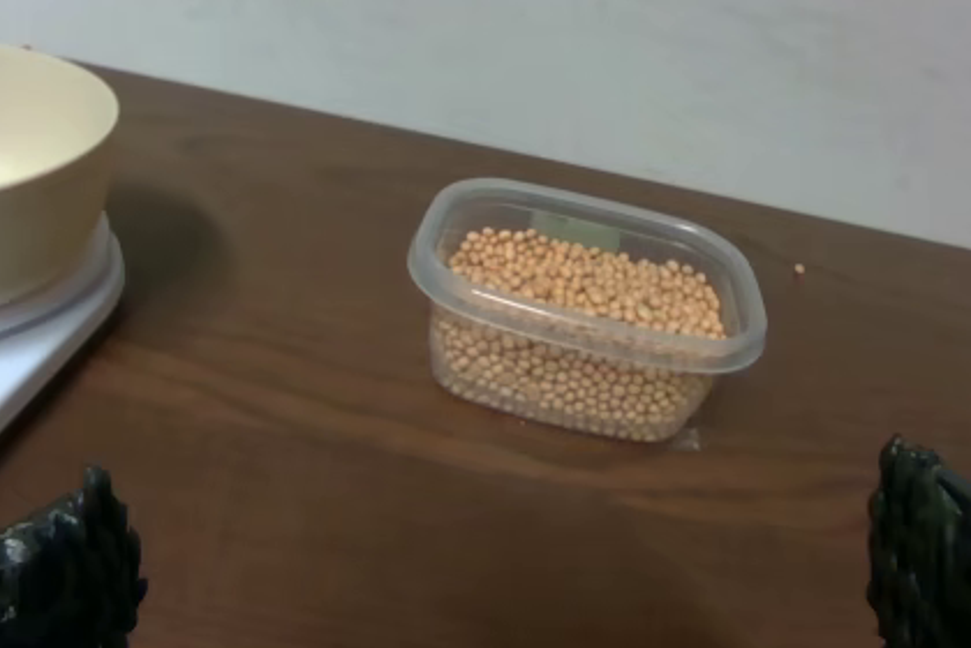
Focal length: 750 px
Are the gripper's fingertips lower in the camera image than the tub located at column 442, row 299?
Yes.
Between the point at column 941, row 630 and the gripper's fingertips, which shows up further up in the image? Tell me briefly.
In the image, the gripper's fingertips appear further up.
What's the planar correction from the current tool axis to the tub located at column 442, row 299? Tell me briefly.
It's 1.8 centimetres to the left and 6.7 centimetres down.
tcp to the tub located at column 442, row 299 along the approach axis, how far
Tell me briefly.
Roughly 20.3 centimetres ahead of the tips.
